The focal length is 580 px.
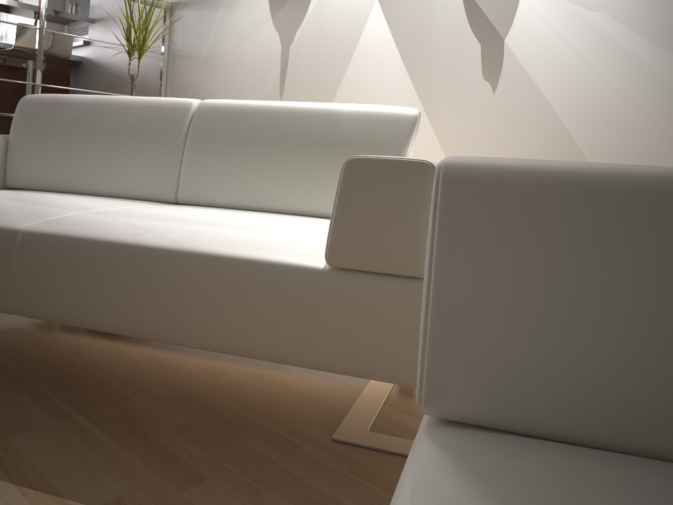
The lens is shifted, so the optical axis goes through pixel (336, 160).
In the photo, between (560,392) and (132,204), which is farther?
(132,204)

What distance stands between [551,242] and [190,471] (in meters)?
0.88

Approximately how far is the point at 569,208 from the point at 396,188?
57 cm

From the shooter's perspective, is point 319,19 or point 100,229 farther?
point 319,19

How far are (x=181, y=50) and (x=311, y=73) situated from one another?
1184mm

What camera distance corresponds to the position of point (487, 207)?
0.44m

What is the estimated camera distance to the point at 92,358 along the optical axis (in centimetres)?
152

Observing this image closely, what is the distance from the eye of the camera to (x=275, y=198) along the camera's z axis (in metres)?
1.70

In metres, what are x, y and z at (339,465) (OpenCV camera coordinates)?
(0.01, 0.57, 1.07)

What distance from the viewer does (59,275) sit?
1188 mm

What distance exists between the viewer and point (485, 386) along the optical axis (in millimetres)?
419

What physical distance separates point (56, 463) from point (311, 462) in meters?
0.45

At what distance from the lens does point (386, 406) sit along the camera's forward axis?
1340 millimetres

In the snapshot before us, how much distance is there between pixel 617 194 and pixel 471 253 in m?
0.11

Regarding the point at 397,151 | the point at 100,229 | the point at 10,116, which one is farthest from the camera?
the point at 10,116

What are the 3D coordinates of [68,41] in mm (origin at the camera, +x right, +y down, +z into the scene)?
(-1808, -805, 3884)

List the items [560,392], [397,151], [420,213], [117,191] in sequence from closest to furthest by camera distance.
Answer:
[560,392]
[420,213]
[397,151]
[117,191]

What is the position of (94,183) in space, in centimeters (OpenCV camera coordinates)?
(-79, 8, 189)

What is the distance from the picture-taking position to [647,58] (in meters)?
1.81

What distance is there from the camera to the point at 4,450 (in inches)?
41.3

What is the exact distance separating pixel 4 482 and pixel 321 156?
105 centimetres

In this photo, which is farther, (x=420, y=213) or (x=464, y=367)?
(x=420, y=213)

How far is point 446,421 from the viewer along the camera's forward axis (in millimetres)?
443
